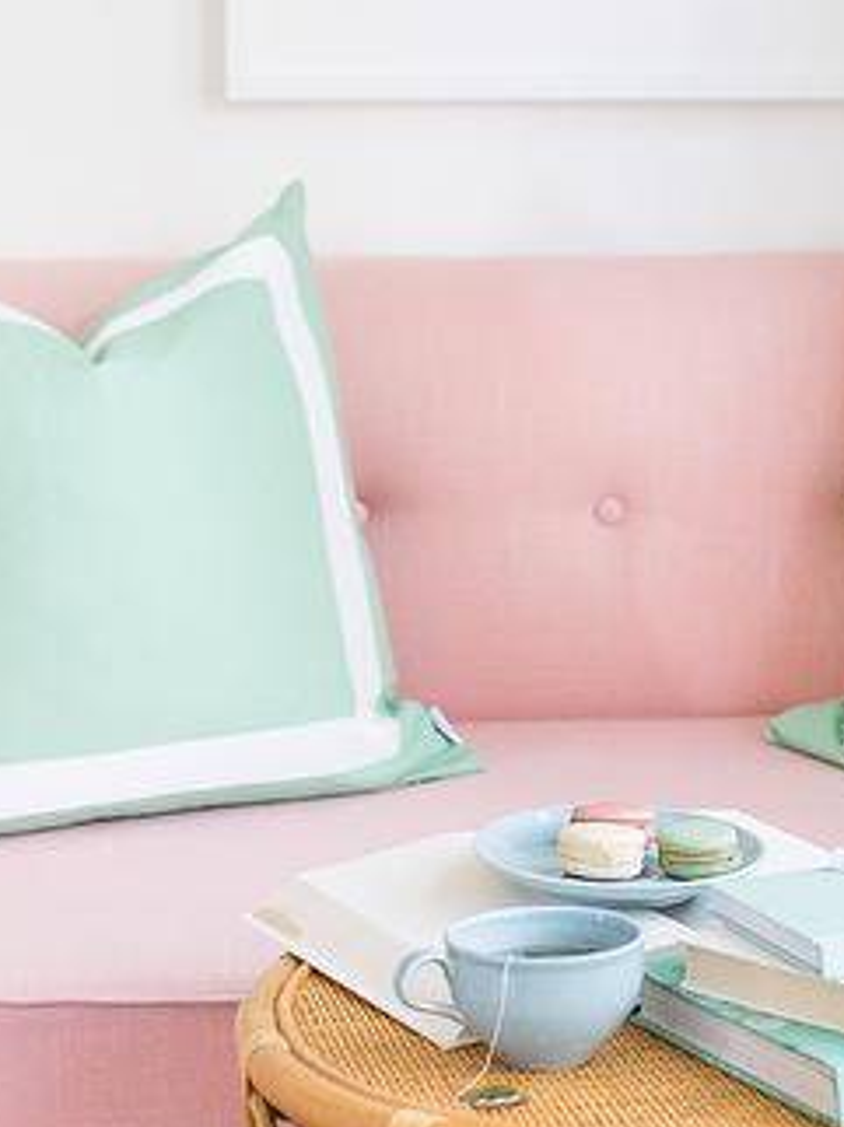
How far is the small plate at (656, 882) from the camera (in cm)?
143.5
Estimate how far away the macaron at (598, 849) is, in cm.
141.9
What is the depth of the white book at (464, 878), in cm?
144.0
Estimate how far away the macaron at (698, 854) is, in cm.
142.8
